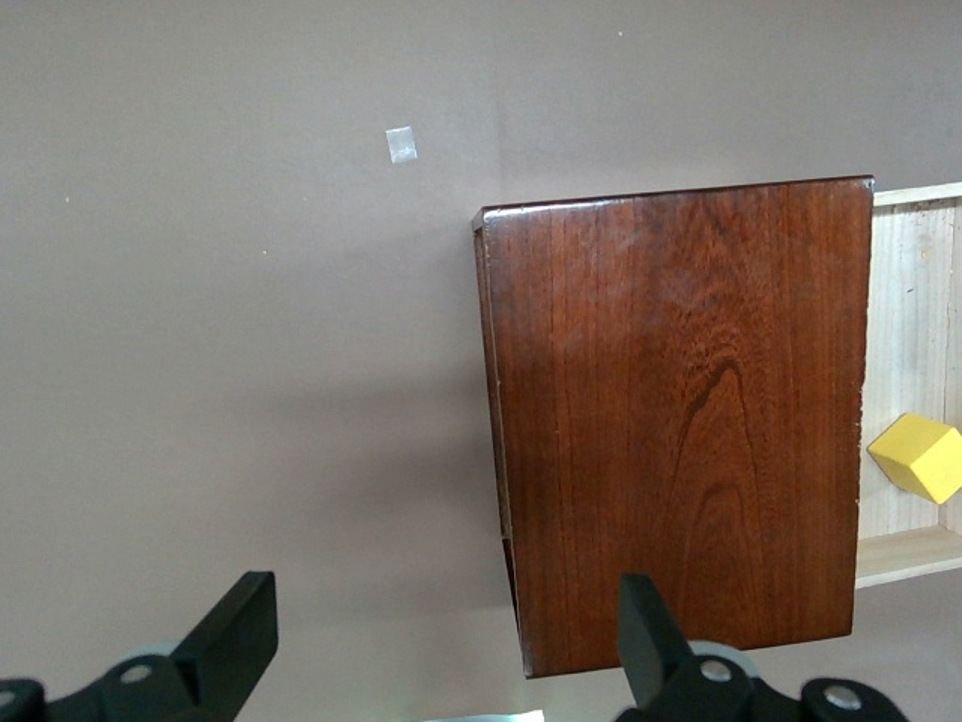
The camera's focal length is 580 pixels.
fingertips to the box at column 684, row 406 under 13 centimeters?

Nope

